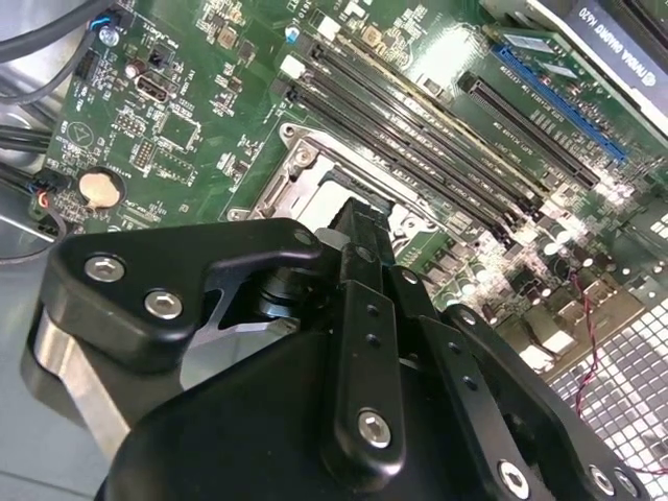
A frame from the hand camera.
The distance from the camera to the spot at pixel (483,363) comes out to 109 millimetres.
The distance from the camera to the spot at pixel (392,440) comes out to 65 millimetres.
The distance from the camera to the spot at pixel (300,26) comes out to 183 millimetres.
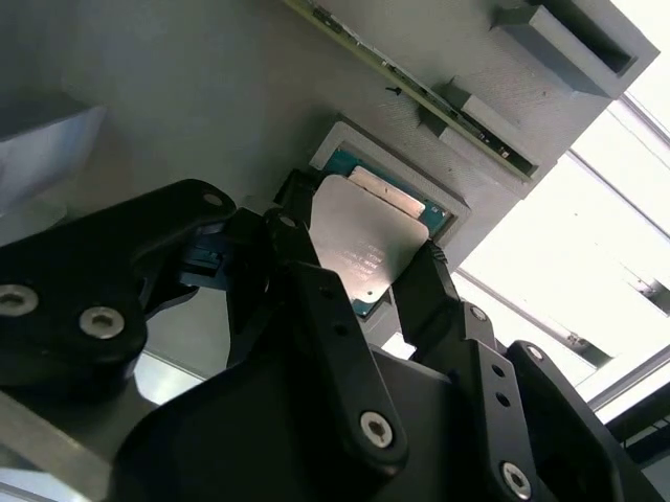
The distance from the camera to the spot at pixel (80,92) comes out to 137 millimetres.
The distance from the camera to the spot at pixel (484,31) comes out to 128 millimetres.
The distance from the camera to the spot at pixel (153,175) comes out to 150 millimetres.
